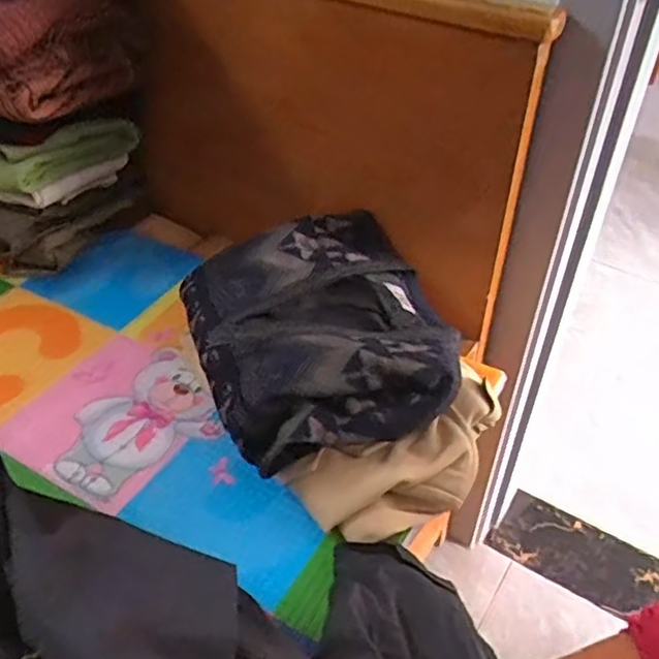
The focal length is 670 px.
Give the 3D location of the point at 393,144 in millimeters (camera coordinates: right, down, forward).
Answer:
(79, -230, 834)

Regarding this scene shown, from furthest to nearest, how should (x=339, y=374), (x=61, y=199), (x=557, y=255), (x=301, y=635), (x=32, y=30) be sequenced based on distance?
1. (x=61, y=199)
2. (x=557, y=255)
3. (x=32, y=30)
4. (x=339, y=374)
5. (x=301, y=635)

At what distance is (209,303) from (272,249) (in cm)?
10.0

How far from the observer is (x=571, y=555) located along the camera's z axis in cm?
119.8

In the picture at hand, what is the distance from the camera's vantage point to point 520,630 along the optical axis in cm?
108.6

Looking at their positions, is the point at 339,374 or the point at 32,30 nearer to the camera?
the point at 339,374

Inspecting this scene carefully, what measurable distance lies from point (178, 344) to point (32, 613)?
42.2cm

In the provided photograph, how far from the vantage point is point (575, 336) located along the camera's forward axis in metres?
1.587

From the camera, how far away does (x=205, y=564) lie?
1.709ft

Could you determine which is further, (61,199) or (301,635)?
(61,199)

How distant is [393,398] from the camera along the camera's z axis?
63.6 centimetres

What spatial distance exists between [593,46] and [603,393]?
3.822ft

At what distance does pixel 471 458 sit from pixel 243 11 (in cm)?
58.2

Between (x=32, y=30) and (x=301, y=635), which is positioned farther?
(x=32, y=30)

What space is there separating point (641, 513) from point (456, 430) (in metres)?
1.156

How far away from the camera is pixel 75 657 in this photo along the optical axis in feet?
1.450

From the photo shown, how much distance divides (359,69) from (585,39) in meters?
0.257

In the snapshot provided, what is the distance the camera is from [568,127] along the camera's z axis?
2.170 ft

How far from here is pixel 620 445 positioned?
1.578 m

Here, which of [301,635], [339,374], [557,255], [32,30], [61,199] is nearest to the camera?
[301,635]

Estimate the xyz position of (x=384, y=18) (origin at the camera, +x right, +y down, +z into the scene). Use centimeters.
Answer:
(5.6, -31.6, 68.2)

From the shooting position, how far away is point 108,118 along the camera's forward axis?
3.015 ft

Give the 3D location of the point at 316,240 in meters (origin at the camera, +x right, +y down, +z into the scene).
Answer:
(-0.016, -0.108, 0.808)
